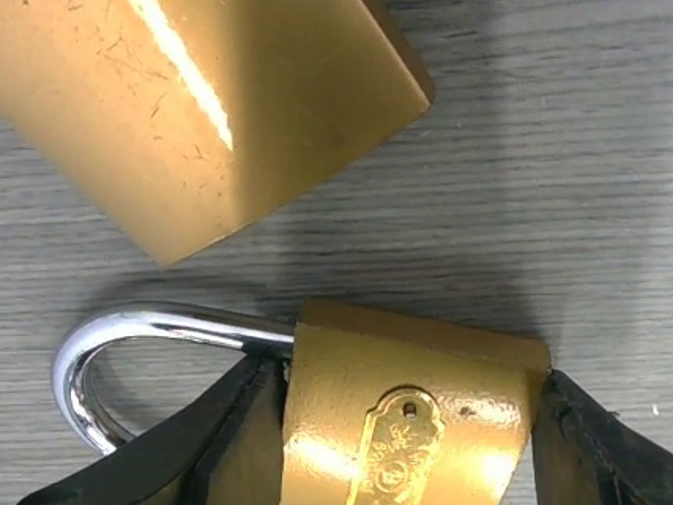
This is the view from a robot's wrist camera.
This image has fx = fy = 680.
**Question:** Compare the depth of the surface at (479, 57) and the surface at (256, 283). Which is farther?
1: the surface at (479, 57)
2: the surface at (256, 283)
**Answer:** 2

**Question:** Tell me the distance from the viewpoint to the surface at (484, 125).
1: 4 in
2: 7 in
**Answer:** 1

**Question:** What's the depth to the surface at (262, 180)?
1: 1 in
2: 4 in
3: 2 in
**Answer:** 2

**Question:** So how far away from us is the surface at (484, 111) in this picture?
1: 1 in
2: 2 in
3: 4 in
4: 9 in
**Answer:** 3

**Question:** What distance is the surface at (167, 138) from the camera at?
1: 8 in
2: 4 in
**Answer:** 2

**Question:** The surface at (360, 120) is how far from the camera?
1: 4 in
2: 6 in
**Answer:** 1

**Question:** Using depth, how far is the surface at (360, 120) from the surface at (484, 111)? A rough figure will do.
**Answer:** 1 in

